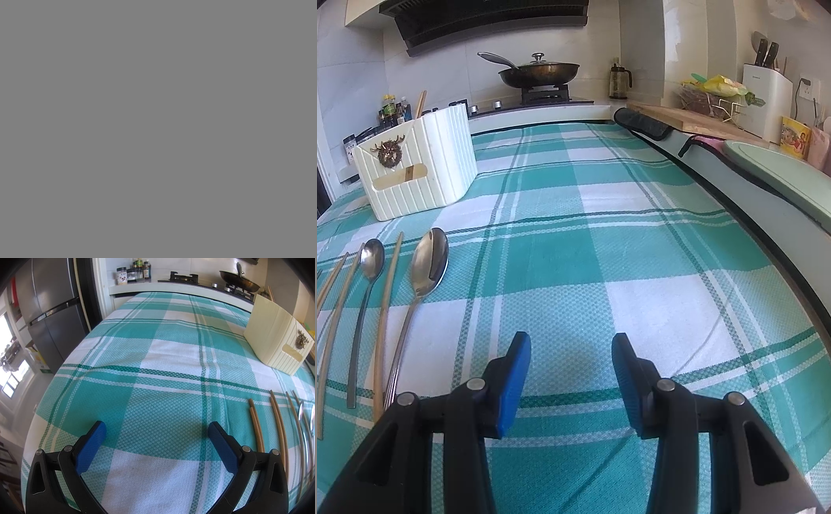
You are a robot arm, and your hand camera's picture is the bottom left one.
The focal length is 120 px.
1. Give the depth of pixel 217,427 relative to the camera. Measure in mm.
It's 91 mm away.
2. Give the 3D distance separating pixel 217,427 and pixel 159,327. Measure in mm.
Close to 209 mm.
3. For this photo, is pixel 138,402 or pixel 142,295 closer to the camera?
That's pixel 138,402.
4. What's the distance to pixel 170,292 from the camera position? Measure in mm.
That's 452 mm.
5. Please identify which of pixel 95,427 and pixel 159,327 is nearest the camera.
Pixel 95,427 is closer to the camera.
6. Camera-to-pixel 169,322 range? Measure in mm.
About 236 mm from the camera.
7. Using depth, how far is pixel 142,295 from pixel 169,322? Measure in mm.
Looks like 345 mm.
